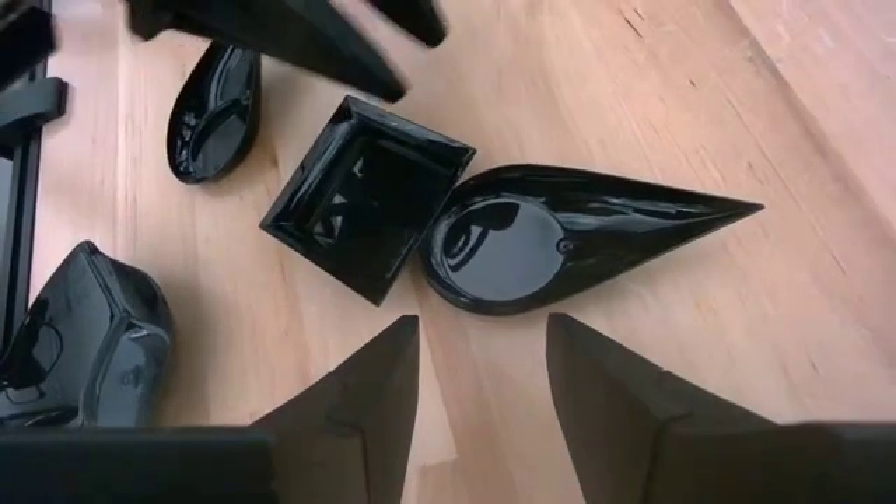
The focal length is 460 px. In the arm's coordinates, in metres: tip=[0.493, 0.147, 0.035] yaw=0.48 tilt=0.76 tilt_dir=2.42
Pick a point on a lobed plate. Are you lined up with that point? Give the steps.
Lobed plate: pixel (84, 336)
Going straight down, the gripper lands at: (518, 353)
Offset right in the image ≈ -0.161 m
Offset up in the image ≈ 0.009 m
Image right, in the arm's axes = (cos(yaw), sin(yaw)) = (cos(0.48), sin(0.48)) = (0.887, 0.462)
Image up, in the arm's axes = (-sin(yaw), cos(yaw)) = (-0.462, 0.887)
Move = offset right × image right + offset up × image up = -0.161 × (0.887, 0.462) + 0.009 × (-0.462, 0.887) = (-0.147, -0.066) m
Goal = tip + move = (0.493, 0.147) + (-0.147, -0.066) = (0.346, 0.081) m
Distance to move = √((-0.147)² + (-0.066)²) = 0.161 m
Lined up (within 0.02 m)? 0.161 ≥ 0.02, so no
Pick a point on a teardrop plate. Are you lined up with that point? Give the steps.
Teardrop plate: pixel (562, 240)
Going straight down, the gripper lands at: (518, 353)
Offset right in the image ≈ 0.018 m
Offset up in the image ≈ 0.034 m
Image right, in the arm's axes = (cos(yaw), sin(yaw)) = (cos(0.48), sin(0.48)) = (0.887, 0.462)
Image up, in the arm's axes = (-sin(yaw), cos(yaw)) = (-0.462, 0.887)
Move = offset right × image right + offset up × image up = 0.018 × (0.887, 0.462) + 0.034 × (-0.462, 0.887) = (0.000, 0.038) m
Goal = tip + move = (0.493, 0.147) + (0.000, 0.038) = (0.493, 0.185) m
Distance to move = √(0.000² + 0.038²) = 0.038 m
Lined up (within 0.02 m)? 0.038 ≥ 0.02, so no
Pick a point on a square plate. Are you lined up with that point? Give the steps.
Square plate: pixel (367, 196)
Going straight down, the gripper lands at: (518, 353)
Offset right in the image ≈ -0.050 m
Offset up in the image ≈ 0.058 m
Image right, in the arm's axes = (cos(yaw), sin(yaw)) = (cos(0.48), sin(0.48)) = (0.887, 0.462)
Image up, in the arm's axes = (-sin(yaw), cos(yaw)) = (-0.462, 0.887)
Move = offset right × image right + offset up × image up = -0.050 × (0.887, 0.462) + 0.058 × (-0.462, 0.887) = (-0.071, 0.028) m
Goal = tip + move = (0.493, 0.147) + (-0.071, 0.028) = (0.422, 0.175) m
Distance to move = √((-0.071)² + 0.028²) = 0.076 m
Lined up (within 0.02 m)? 0.076 ≥ 0.02, so no
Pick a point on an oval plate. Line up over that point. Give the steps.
Oval plate: pixel (210, 114)
Going straight down, the gripper lands at: (518, 353)
Offset right in the image ≈ -0.130 m
Offset up in the image ≈ 0.110 m
Image right, in the arm's axes = (cos(yaw), sin(yaw)) = (cos(0.48), sin(0.48)) = (0.887, 0.462)
Image up, in the arm's axes = (-sin(yaw), cos(yaw)) = (-0.462, 0.887)
Move = offset right × image right + offset up × image up = -0.130 × (0.887, 0.462) + 0.110 × (-0.462, 0.887) = (-0.166, 0.038) m
Goal = tip + move = (0.493, 0.147) + (-0.166, 0.038) = (0.327, 0.185) m
Distance to move = √((-0.166)² + 0.038²) = 0.170 m
Lined up before moving (within 0.02 m)? 0.170 ≥ 0.02, so no
